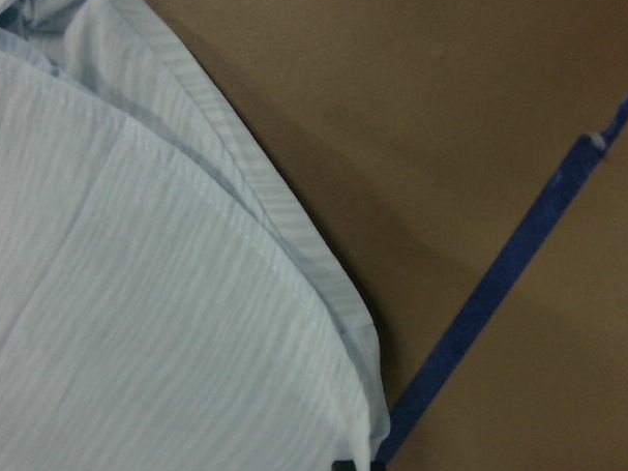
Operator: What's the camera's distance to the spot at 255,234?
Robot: Approx. 17.5 cm.
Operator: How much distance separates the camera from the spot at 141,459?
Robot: Approx. 19.0 cm.
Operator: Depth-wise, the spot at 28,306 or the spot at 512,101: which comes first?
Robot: The spot at 512,101.
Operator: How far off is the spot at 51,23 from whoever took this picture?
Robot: Approx. 18.0 cm.
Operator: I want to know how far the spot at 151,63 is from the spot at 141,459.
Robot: Approx. 15.2 cm.
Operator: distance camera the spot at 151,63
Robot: Approx. 17.5 cm.
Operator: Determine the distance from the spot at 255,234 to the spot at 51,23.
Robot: Approx. 11.1 cm.
